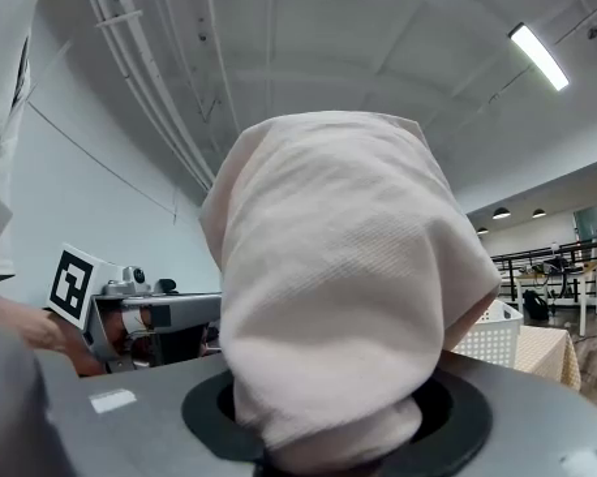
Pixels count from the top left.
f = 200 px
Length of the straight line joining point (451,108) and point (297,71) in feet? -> 8.8 feet
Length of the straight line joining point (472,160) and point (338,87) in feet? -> 10.8 feet
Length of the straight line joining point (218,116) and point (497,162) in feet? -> 16.9 feet
